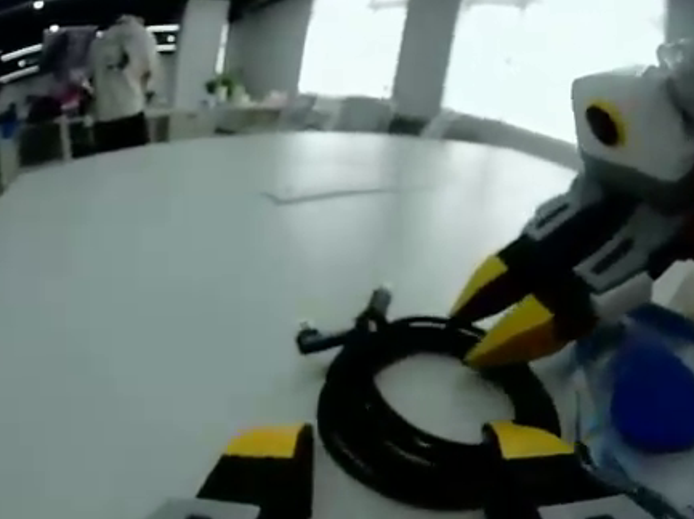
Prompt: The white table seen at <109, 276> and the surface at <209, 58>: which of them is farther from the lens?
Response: the surface at <209, 58>

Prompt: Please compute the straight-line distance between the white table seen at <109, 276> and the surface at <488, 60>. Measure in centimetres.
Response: 300.7 centimeters

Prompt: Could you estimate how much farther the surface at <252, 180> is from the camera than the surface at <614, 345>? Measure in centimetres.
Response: 27.6 centimeters

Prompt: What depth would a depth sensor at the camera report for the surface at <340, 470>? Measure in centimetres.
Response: 10.7 centimeters

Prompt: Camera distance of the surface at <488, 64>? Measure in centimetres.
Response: 233.4 centimeters

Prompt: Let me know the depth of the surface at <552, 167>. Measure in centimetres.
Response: 136.6 centimeters

